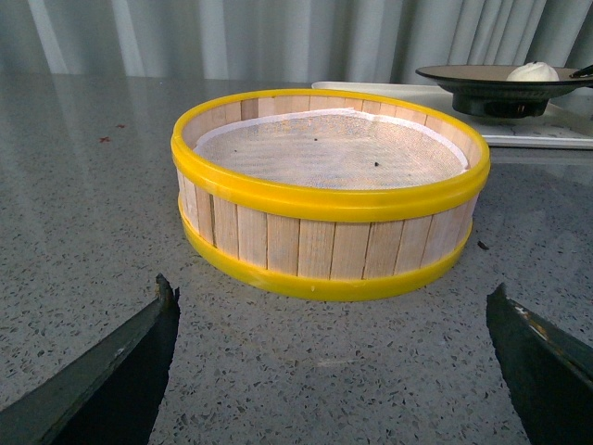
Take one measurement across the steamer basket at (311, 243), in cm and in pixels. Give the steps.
Real span ≈ 17.7 cm
Edges: (179, 183), (474, 206)
Apparent span = √((474 − 179)² + (206 − 183)²) = 296 px
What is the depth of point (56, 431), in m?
0.057
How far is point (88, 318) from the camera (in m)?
0.188
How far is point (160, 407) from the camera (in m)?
0.150
